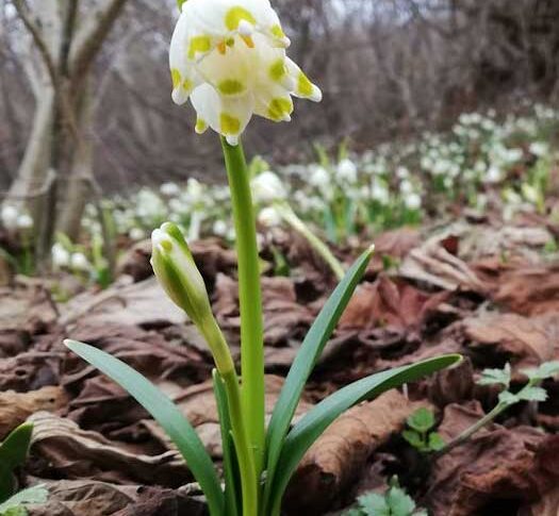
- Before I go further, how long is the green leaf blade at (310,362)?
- My estimate is 7.0 cm.
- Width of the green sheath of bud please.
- I'd say 0.9 cm.
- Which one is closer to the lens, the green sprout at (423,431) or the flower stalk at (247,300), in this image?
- The flower stalk is in front.
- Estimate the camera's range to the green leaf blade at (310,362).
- 29.5 cm, roughly.
